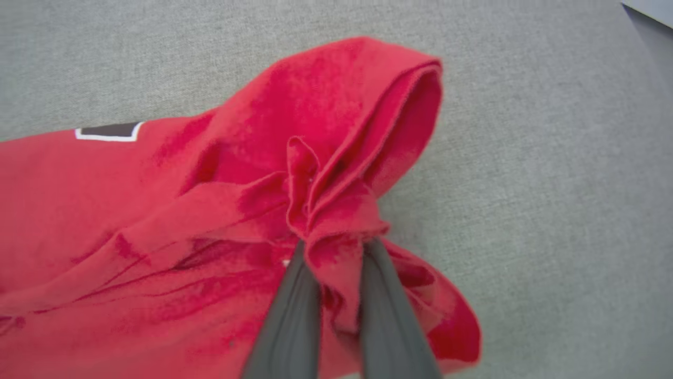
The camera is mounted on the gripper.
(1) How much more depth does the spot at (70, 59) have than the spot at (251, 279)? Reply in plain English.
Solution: That's about 3.1 cm.
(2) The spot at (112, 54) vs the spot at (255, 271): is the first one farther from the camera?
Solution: Yep.
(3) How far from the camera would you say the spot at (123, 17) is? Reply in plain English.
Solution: Its depth is about 15.1 cm.
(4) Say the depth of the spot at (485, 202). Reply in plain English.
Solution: Estimated at 12.8 cm.
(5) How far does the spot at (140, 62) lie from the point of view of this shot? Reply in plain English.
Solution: I'd say 14.1 cm.
